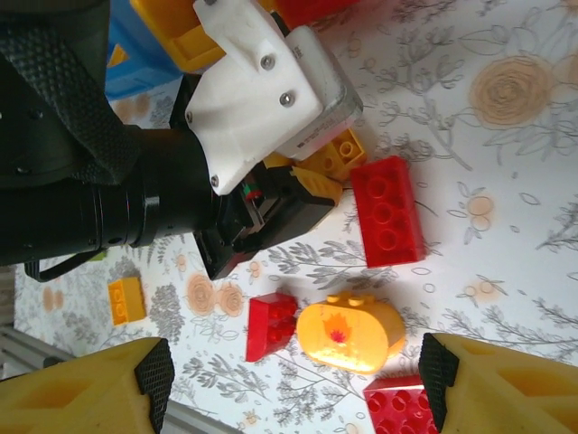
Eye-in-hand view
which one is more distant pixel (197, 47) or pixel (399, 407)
Pixel (197, 47).

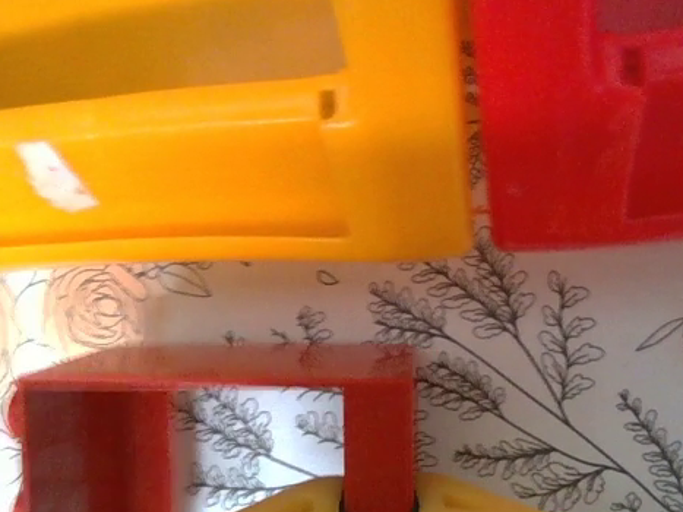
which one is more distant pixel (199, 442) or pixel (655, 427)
Pixel (199, 442).

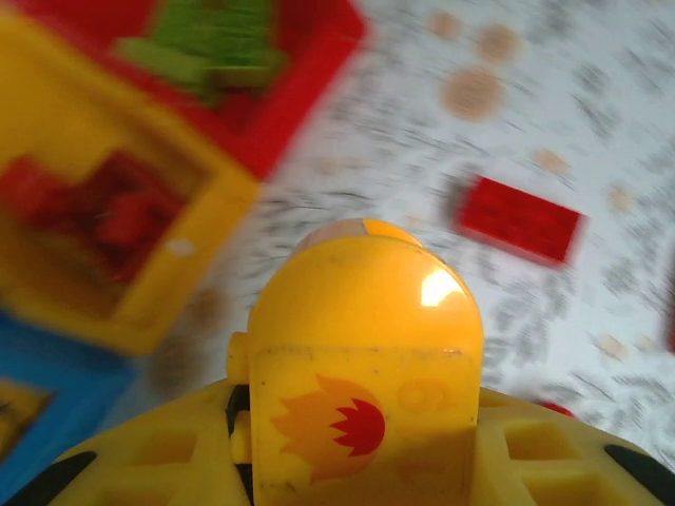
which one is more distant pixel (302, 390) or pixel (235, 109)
Pixel (235, 109).

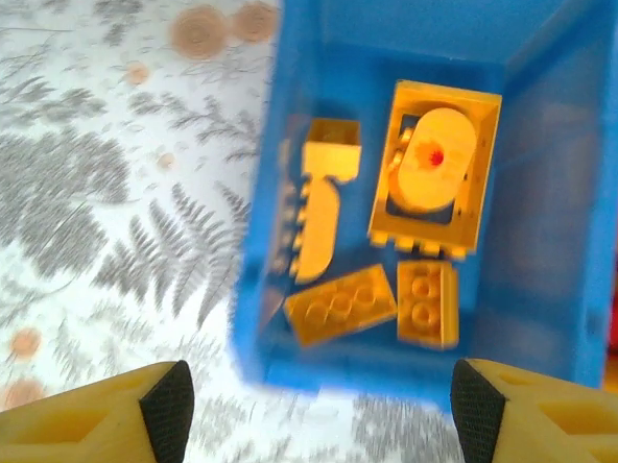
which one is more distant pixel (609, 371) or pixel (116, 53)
Pixel (116, 53).

